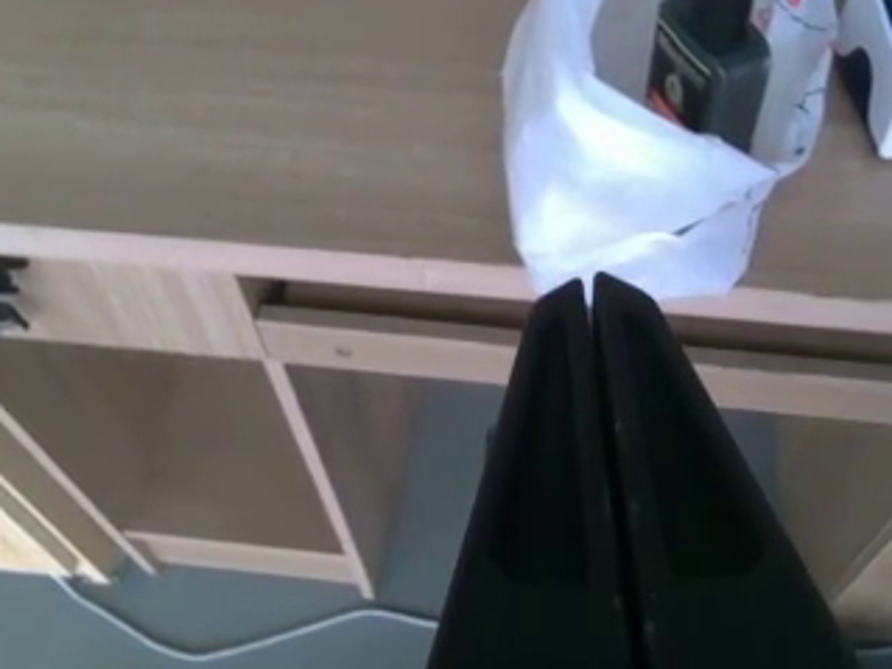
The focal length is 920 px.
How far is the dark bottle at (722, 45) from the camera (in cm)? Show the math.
Real span ≈ 6.0 cm
Edge pixels: (655, 30), (766, 55)
Span in the image = √((766 - 655)² + (55 - 30)²) = 114 px
Distance from the camera = focal length × real span / span in the image = 920 × 6.0 / 114 = 48.4 cm
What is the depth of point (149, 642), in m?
1.099
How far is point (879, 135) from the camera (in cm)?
53.9
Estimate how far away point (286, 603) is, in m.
1.128
